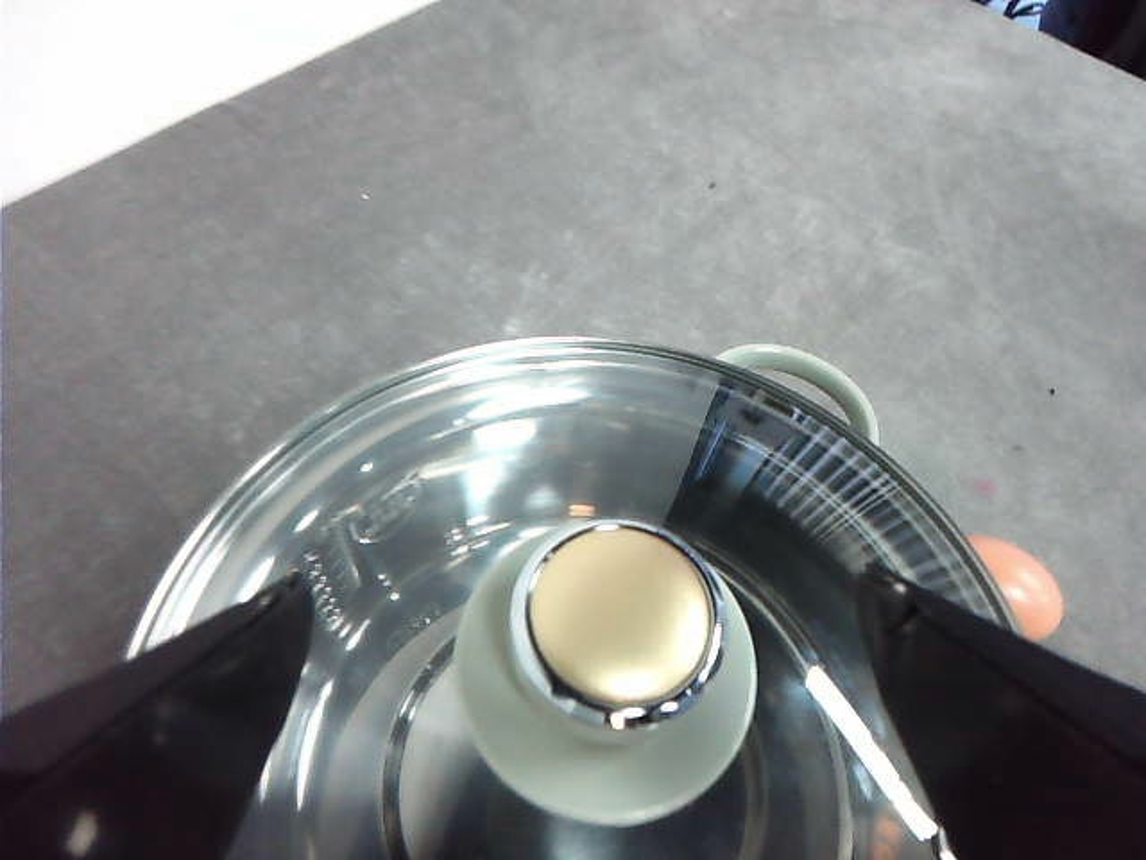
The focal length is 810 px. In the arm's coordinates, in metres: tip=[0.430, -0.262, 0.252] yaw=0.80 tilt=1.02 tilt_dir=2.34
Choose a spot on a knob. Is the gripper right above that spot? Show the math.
Knob: pixel (615, 642)
Going straight down, the gripper lands at: (577, 681)
Error right in the image ≈ 0.009 m
Error up in the image ≈ 0.008 m
Image right, in the arm's axes = (cos(yaw), sin(yaw)) = (cos(0.80), sin(0.80)) = (0.697, 0.717)
Image up, in the arm's axes = (-sin(yaw), cos(yaw)) = (-0.717, 0.697)
Move = error right * image right + error up * image up = 0.009 * (0.697, 0.717) + 0.008 * (-0.717, 0.697) = (0.001, 0.012) m
New position = tip + move = (0.430, -0.262) + (0.001, 0.012) = (0.431, -0.250) m
Distance to move = sqrt(0.001^2 + 0.012^2) = 0.012 m
Lined up (within 0.02 m)? 0.012 < 0.02, so yes
